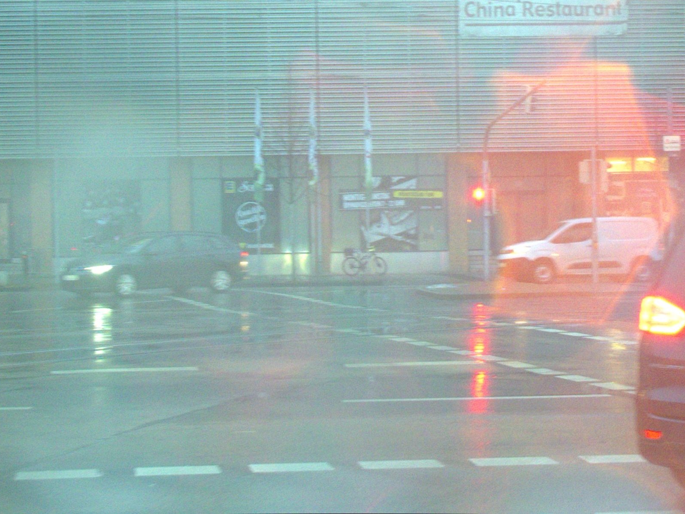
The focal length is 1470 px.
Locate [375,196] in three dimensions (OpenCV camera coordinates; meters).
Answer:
(1.27, -2.34, 56.89)

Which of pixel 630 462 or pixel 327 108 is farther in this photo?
pixel 327 108

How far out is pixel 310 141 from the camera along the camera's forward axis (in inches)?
2212

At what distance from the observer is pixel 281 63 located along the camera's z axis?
2207 inches

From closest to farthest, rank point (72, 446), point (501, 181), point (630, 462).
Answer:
point (630, 462), point (72, 446), point (501, 181)

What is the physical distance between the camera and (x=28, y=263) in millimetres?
57579

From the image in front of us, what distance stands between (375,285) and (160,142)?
9888mm

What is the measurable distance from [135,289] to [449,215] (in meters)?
26.0

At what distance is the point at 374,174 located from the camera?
187ft

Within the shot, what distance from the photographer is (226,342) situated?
5676 cm

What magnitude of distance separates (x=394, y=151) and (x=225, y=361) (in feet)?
33.8

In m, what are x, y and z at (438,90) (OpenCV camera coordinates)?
(3.69, -6.35, 56.25)

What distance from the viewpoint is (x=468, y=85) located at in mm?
56344

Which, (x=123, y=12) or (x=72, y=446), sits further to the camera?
(x=123, y=12)

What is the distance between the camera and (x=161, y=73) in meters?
56.1

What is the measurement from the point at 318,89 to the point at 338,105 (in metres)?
0.95

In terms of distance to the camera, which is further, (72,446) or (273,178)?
(273,178)

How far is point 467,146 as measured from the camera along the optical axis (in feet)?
185

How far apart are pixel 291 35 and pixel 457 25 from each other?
6368 millimetres

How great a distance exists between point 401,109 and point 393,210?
3.91 meters

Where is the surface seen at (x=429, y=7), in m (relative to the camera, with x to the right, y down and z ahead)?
(3.34, -9.50, 56.24)

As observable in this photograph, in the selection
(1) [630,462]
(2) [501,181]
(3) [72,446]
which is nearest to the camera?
(1) [630,462]

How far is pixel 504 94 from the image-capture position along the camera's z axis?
56.4 meters
